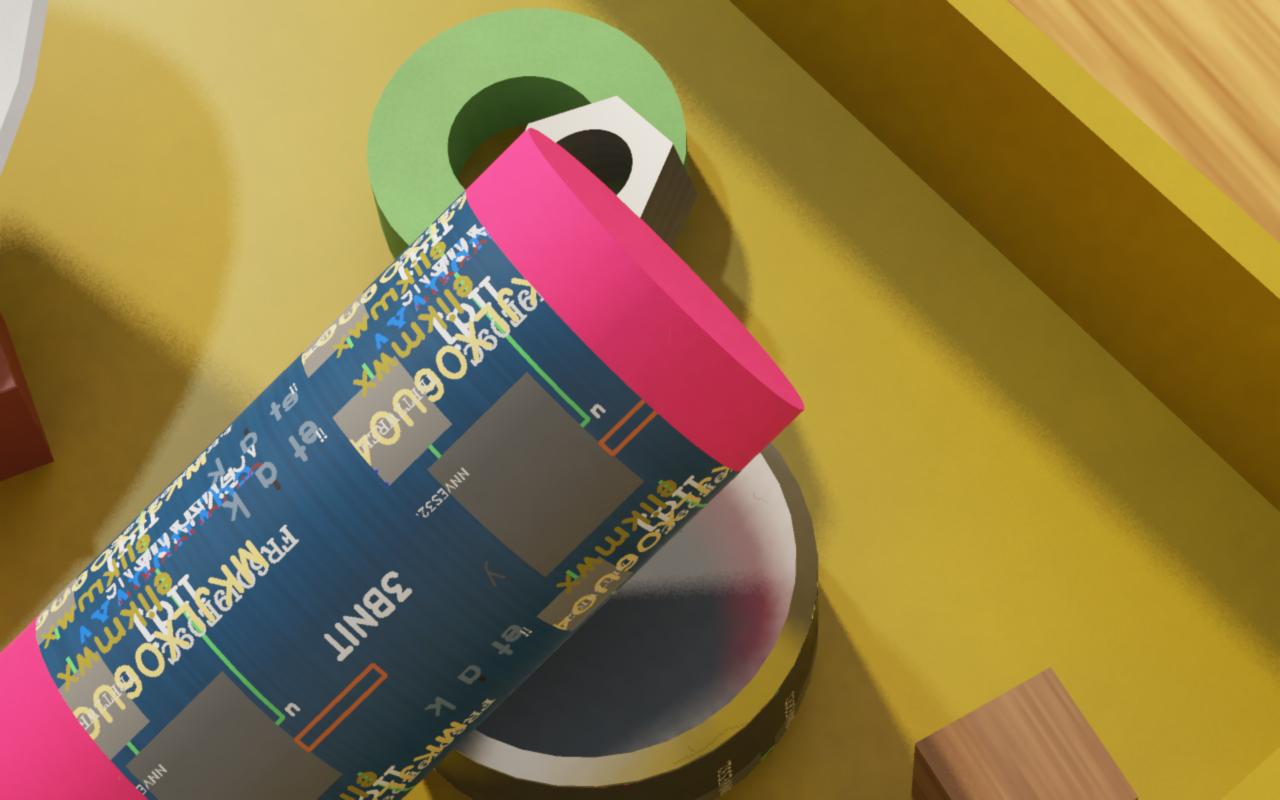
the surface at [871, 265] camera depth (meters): 0.670
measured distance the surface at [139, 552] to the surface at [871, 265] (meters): 0.184
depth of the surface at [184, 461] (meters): 0.659
